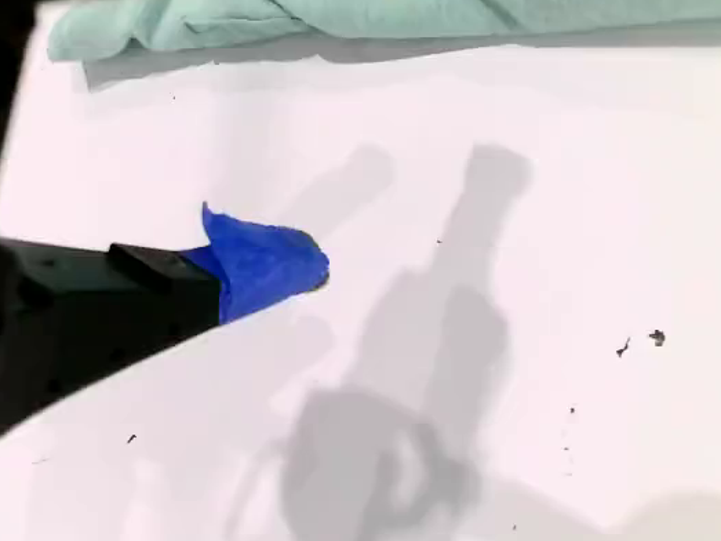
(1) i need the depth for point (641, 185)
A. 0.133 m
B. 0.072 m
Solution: A
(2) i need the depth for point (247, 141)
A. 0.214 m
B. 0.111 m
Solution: A
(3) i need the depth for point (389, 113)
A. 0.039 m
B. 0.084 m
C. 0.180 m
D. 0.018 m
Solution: C
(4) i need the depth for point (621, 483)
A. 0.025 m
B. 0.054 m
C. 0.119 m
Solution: C
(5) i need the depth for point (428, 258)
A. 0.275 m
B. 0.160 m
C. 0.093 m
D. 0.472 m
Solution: B
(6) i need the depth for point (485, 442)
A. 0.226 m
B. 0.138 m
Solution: B
